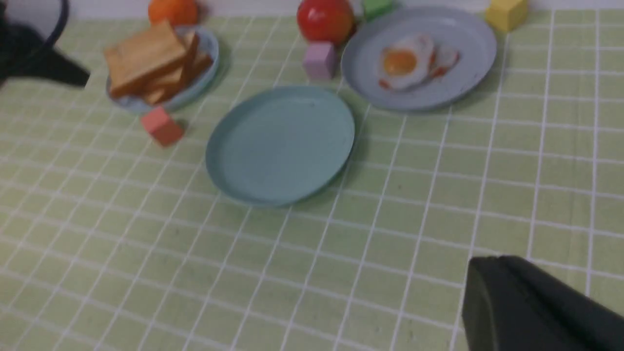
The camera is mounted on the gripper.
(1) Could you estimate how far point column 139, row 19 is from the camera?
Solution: 0.815 m
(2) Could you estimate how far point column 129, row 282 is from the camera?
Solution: 0.493 m
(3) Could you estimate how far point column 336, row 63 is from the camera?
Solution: 0.597 m
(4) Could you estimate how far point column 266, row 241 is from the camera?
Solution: 0.476 m
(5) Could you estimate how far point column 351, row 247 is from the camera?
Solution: 0.446 m
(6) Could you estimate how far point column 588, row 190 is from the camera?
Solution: 0.414 m
